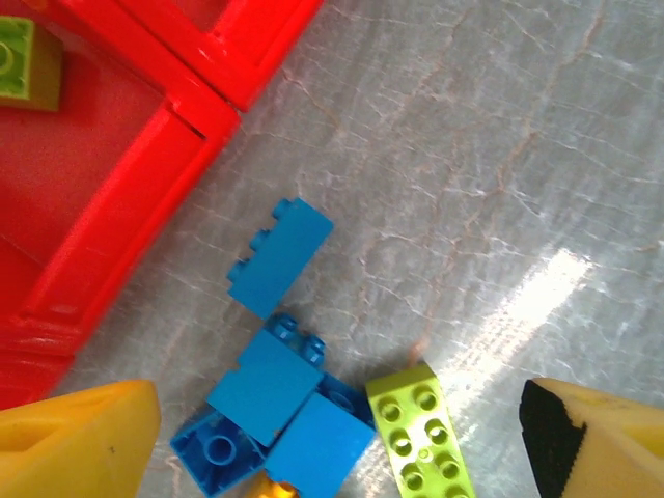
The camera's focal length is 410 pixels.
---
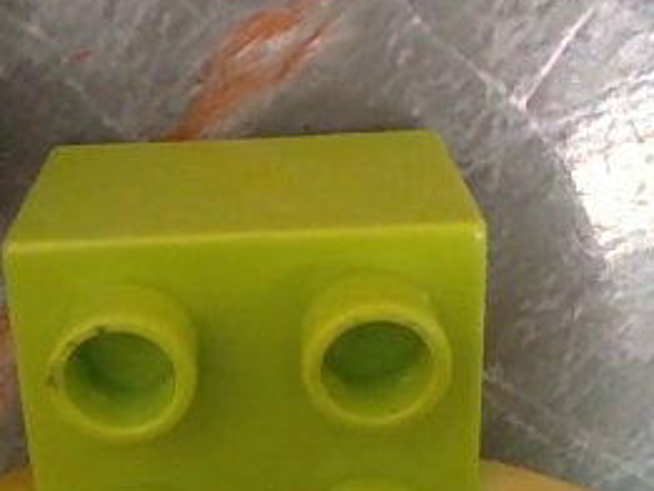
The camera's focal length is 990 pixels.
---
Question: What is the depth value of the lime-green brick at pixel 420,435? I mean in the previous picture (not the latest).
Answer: It's 0.177 m away.

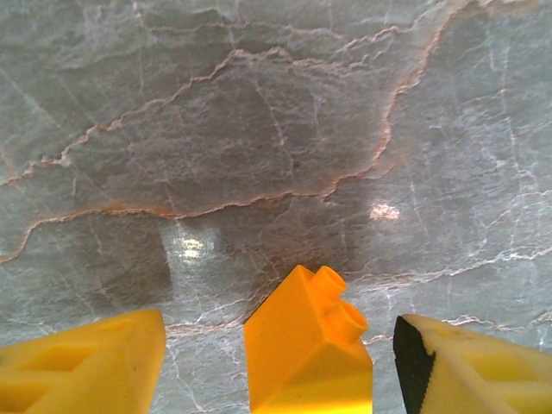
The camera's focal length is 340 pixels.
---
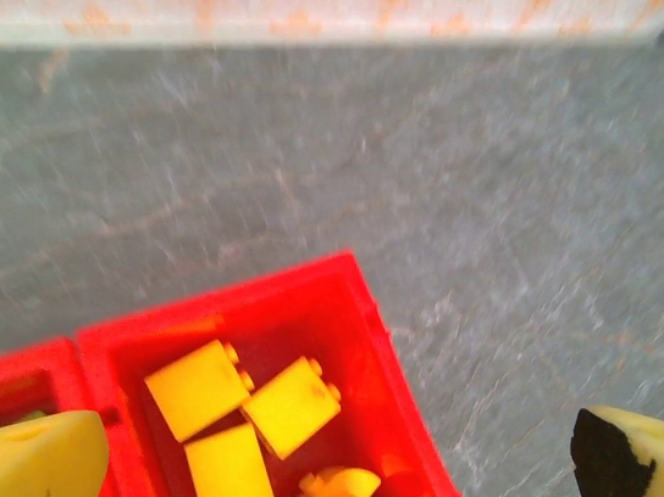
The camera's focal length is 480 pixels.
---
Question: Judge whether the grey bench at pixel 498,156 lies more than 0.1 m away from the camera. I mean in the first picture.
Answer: Yep.

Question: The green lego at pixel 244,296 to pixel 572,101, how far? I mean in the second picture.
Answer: roughly 0.034 m

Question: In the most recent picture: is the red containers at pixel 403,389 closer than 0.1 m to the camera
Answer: Nope.

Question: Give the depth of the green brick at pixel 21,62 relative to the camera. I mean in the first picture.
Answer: Approximately 0.167 m.

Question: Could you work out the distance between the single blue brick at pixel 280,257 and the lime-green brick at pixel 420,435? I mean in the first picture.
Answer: Somewhere around 0.099 m.

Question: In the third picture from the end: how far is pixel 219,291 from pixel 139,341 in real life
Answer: roughly 0.007 m

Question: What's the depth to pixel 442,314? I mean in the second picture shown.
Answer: 0.066 m or so.

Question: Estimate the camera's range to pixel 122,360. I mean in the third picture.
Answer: It's roughly 0.074 m from the lens.

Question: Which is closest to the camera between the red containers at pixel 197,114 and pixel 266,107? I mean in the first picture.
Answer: The red containers at pixel 197,114 is closer.

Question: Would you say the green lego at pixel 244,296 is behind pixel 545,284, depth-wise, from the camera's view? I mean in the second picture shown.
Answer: Nope.

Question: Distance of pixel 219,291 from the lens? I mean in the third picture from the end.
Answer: Close to 0.064 m.

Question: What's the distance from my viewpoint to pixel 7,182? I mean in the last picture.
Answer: It's about 0.267 m away.

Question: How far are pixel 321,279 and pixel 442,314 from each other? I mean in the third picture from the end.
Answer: It's about 0.008 m.

